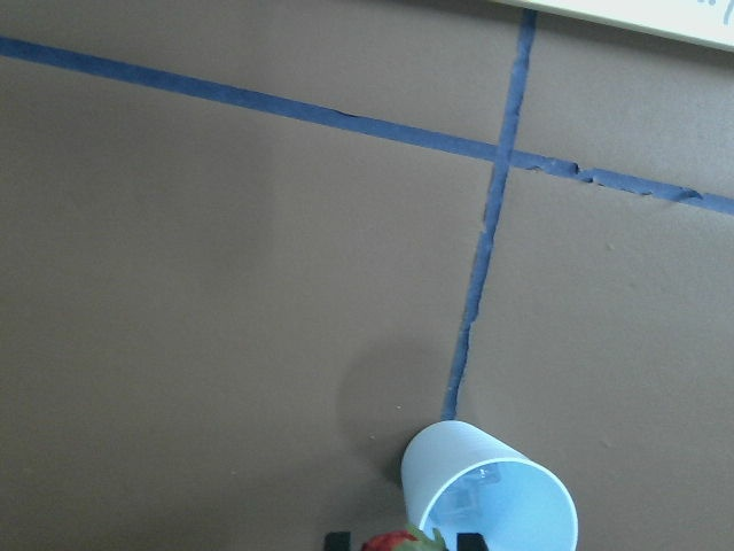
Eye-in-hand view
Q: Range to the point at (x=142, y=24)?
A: 28.4 cm
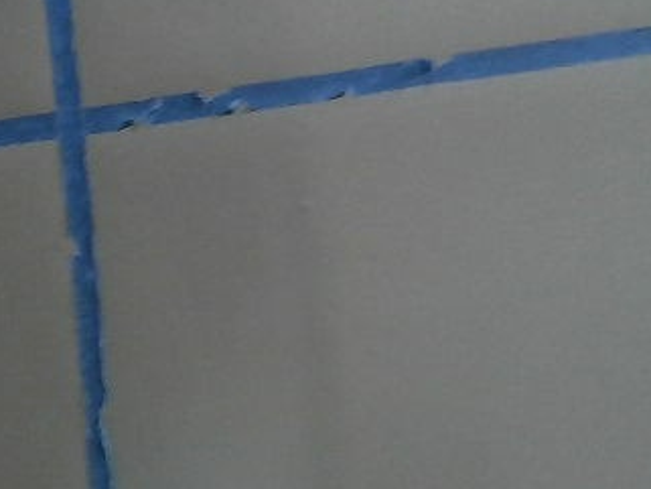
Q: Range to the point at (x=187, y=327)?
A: 32.4 cm
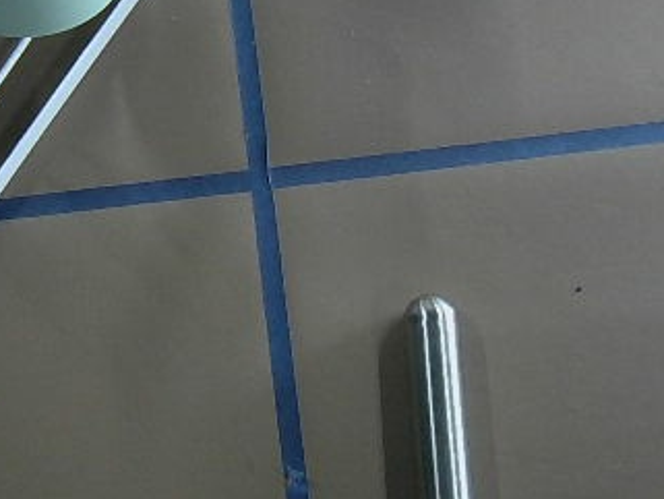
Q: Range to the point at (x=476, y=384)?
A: 42.6 cm
